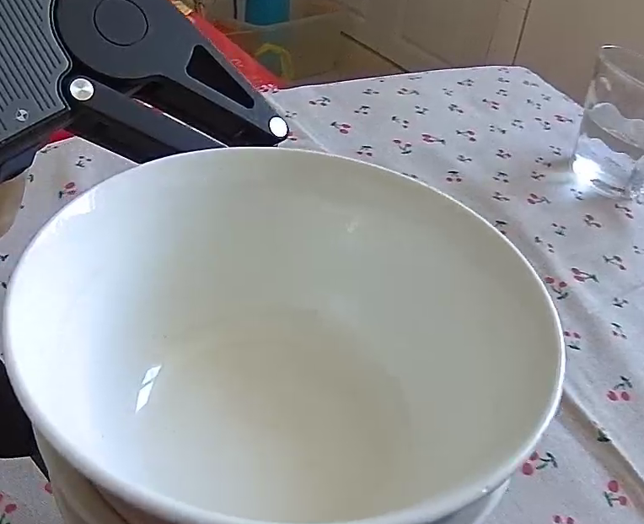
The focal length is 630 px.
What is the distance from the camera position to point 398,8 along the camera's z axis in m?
1.640

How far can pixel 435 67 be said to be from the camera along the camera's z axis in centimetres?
160.0

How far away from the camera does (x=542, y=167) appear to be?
1.485ft

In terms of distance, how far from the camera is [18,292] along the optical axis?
9.8 centimetres

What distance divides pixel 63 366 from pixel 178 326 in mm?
36

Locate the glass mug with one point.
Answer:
(631, 138)

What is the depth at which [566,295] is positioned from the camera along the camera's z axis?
0.342 metres

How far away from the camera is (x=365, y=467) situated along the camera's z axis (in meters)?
0.123

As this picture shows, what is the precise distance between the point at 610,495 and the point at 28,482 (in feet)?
0.816

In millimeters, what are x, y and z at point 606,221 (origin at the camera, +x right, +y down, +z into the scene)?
(200, -36, 413)

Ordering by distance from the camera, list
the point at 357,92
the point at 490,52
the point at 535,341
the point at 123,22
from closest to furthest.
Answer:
the point at 535,341 < the point at 123,22 < the point at 357,92 < the point at 490,52

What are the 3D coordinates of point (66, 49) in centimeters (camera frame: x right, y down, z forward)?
(-6.9, -6.2, 15.9)

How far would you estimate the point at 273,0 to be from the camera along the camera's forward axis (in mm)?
1643

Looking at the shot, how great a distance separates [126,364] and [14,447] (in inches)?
1.52

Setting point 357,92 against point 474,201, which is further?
point 357,92

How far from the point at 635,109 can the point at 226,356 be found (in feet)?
1.217

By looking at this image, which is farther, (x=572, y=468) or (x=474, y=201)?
(x=474, y=201)

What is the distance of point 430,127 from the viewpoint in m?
0.465
